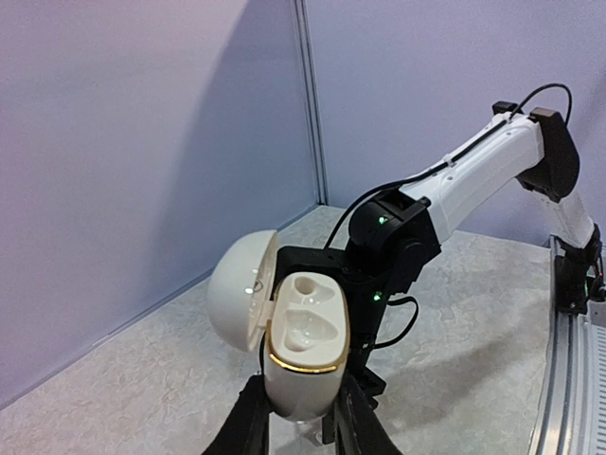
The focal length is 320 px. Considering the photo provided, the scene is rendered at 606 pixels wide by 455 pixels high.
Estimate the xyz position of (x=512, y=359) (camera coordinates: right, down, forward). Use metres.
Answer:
(0.328, 0.211, 0.394)

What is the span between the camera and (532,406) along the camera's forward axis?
0.31 metres

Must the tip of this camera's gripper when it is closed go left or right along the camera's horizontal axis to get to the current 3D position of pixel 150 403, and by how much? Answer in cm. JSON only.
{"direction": "left", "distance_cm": 23.5}

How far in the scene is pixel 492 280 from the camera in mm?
576

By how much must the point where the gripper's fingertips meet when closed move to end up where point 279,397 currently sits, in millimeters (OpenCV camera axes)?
(-6, -6, -15)

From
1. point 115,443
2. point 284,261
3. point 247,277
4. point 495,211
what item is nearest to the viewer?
point 247,277

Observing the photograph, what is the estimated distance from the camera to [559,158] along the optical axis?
0.28 meters

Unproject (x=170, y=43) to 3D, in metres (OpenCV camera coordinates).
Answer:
(-0.277, -0.384, 0.579)

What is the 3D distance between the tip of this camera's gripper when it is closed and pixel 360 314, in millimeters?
218

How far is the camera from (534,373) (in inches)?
14.12

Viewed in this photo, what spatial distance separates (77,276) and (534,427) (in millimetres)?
789

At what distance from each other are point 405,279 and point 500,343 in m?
0.31

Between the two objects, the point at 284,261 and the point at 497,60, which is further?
the point at 497,60

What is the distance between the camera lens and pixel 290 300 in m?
0.09

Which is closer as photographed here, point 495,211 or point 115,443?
point 115,443

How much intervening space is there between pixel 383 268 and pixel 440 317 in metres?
0.31

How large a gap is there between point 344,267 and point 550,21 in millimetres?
740

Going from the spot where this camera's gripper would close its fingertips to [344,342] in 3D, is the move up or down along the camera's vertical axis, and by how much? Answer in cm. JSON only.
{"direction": "up", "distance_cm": 2.2}

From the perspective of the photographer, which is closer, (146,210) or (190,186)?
(146,210)

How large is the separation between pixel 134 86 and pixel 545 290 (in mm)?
916

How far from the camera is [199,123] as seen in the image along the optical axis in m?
0.69

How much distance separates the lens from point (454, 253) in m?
0.69

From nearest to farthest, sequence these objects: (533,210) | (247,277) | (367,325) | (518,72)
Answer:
(247,277)
(367,325)
(518,72)
(533,210)

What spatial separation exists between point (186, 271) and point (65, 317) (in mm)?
304

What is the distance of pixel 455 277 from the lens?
606 mm

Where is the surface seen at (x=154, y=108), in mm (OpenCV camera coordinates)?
(-300, -236, 591)

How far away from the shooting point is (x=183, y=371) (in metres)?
0.47
